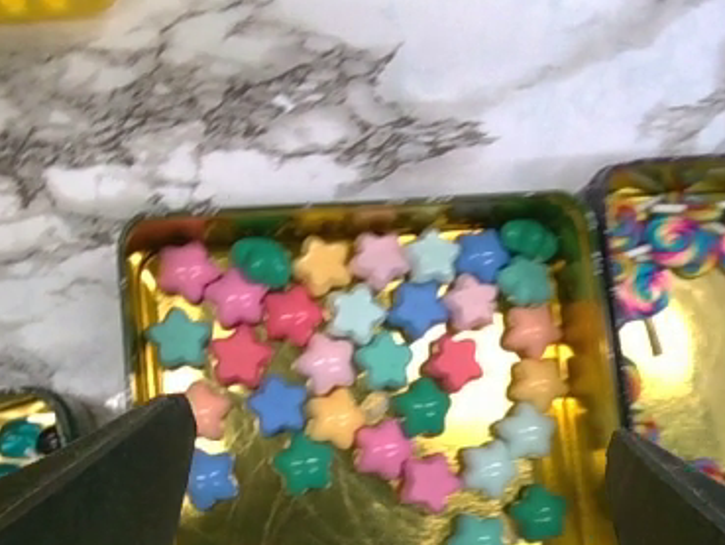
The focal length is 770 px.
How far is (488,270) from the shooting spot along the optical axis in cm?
31.5

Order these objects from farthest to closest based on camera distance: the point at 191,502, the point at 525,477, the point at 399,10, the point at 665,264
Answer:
the point at 399,10, the point at 665,264, the point at 525,477, the point at 191,502

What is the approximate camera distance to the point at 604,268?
28.2 cm

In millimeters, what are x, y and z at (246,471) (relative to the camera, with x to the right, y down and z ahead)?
(-45, 77, 294)

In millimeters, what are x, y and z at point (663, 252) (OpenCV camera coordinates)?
(131, -9, 328)

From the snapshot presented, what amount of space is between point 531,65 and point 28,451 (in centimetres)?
26.4

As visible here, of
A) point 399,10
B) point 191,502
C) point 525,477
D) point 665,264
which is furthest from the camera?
point 399,10

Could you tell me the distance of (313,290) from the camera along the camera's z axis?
0.998 ft

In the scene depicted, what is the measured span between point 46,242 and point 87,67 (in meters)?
0.074

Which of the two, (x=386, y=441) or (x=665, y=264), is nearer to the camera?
(x=386, y=441)

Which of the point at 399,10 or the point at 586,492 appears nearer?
the point at 586,492

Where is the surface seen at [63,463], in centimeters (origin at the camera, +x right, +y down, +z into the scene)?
(-4.4, 2.8, 11.5)

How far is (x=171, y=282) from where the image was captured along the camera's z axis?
299 mm

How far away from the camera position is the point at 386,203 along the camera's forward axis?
0.921ft

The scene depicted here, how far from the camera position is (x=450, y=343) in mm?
304

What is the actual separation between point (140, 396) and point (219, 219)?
0.068m

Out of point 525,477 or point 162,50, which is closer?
point 525,477

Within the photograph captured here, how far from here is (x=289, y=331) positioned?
0.986 ft

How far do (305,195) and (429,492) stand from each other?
132 millimetres

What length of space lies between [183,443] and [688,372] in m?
0.252

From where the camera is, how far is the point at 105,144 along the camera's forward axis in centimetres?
32.3

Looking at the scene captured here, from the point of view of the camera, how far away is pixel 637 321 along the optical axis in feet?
1.087

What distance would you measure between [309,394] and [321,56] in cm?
14.6
